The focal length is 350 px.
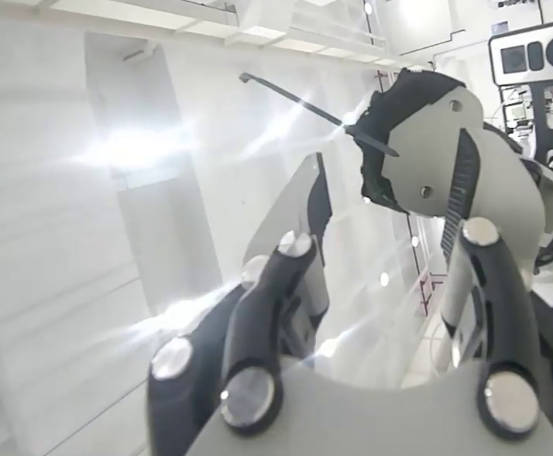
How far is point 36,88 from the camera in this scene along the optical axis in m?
4.022

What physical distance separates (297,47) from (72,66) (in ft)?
10.418

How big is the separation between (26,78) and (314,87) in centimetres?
379.6

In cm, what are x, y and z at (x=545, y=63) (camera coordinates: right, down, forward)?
(14.4, -8.8, 14.3)

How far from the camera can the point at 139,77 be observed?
4483 millimetres

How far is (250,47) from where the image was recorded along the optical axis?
17.295ft

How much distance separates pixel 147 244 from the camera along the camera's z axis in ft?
15.437

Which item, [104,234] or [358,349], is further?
[358,349]

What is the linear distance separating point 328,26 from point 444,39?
244.4 cm

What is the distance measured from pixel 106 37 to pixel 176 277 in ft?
9.453

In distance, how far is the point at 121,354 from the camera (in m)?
4.645

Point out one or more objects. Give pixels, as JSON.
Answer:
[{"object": "zip tie", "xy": [298, 105]}]

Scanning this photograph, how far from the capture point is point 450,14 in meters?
5.472

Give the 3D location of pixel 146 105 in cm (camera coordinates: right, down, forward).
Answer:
(-149.4, -152.4, 460.1)

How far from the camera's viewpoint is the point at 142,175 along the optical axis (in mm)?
4588

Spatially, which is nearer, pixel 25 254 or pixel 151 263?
pixel 25 254

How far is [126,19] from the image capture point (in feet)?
13.733

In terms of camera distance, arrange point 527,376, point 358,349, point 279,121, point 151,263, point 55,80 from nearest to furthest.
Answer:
point 527,376 → point 55,80 → point 151,263 → point 279,121 → point 358,349
